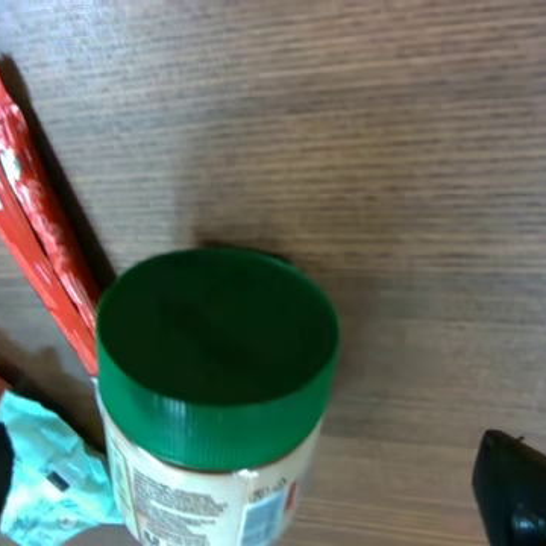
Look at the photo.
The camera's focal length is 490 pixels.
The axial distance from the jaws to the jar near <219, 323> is 4.1 cm.
